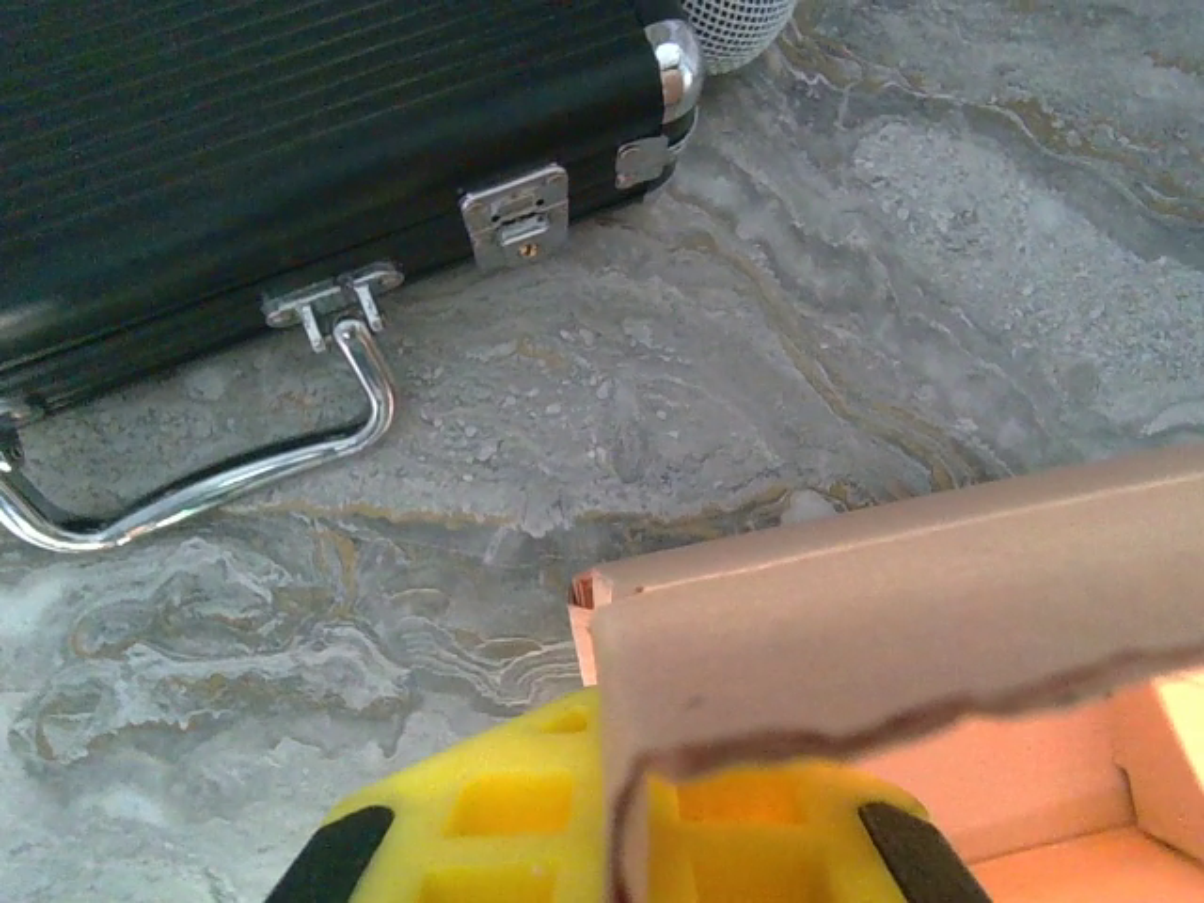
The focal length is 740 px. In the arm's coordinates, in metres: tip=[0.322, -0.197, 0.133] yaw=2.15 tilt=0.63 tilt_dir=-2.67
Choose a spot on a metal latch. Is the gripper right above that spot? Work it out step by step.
Metal latch: at (514, 213)
Spot straight below the gripper: (589, 656)
Offset right in the image ≈ -0.021 m
Offset up in the image ≈ 0.109 m
Image right, in the arm's axes = (cos(yaw), sin(yaw)) = (cos(2.15), sin(2.15)) = (-0.547, 0.837)
Image up, in the arm's axes = (-sin(yaw), cos(yaw)) = (-0.837, -0.547)
Move = offset right × image right + offset up × image up = -0.021 × (-0.547, 0.837) + 0.109 × (-0.837, -0.547) = (-0.080, -0.077) m
Goal = tip + move = (0.322, -0.197) + (-0.080, -0.077) = (0.242, -0.274) m
Distance to move = √((-0.080)² + (-0.077)²) = 0.111 m
Lined up (within 0.02 m)? 0.111 ≥ 0.02, so no
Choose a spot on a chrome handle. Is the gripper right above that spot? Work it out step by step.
Chrome handle: at (224, 473)
Spot straight below the gripper: (589, 656)
Offset right in the image ≈ -0.099 m
Offset up in the image ≈ 0.048 m
Image right, in the arm's axes = (cos(yaw), sin(yaw)) = (cos(2.15), sin(2.15)) = (-0.547, 0.837)
Image up, in the arm's axes = (-sin(yaw), cos(yaw)) = (-0.837, -0.547)
Move = offset right × image right + offset up × image up = -0.099 × (-0.547, 0.837) + 0.048 × (-0.837, -0.547) = (0.014, -0.109) m
Goal = tip + move = (0.322, -0.197) + (0.014, -0.109) = (0.336, -0.306) m
Distance to move = √(0.014² + (-0.109)²) = 0.110 m
Lined up (within 0.02 m)? 0.110 ≥ 0.02, so no
